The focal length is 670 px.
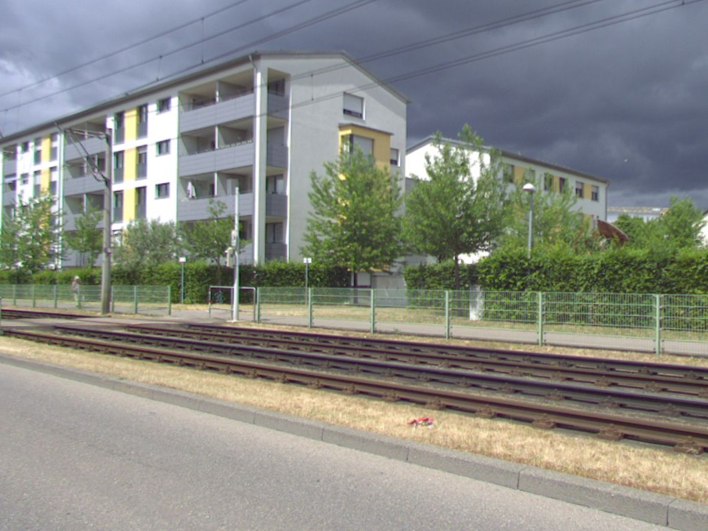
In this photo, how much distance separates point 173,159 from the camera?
143ft

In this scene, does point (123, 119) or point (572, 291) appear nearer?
point (572, 291)

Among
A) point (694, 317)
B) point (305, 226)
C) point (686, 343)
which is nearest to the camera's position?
point (686, 343)

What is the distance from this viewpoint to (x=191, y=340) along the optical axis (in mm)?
17459

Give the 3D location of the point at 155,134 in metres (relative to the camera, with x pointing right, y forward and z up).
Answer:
(-12.95, 45.29, 8.41)

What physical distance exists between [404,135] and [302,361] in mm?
35350

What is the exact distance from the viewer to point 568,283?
18.9 metres

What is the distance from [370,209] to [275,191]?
872 cm

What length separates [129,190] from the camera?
4778 centimetres

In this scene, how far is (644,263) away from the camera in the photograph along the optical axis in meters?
17.2

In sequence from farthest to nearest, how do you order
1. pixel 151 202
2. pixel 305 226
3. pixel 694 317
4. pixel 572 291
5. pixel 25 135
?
pixel 25 135 > pixel 151 202 > pixel 305 226 > pixel 572 291 > pixel 694 317

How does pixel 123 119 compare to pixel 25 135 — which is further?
pixel 25 135

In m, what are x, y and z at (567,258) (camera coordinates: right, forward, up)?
(6.23, 18.86, 0.20)

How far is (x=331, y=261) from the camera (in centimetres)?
3426

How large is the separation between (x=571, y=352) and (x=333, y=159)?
98.4ft

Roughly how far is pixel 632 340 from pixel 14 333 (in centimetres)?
1562

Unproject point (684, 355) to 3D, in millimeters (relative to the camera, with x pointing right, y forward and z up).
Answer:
(5927, 11429, -1583)

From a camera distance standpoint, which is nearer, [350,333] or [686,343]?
[686,343]

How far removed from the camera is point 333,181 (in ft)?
135

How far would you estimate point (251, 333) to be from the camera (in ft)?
60.9

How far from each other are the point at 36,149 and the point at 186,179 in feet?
80.1

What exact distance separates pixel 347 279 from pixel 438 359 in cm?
2308

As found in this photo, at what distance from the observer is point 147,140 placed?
151ft
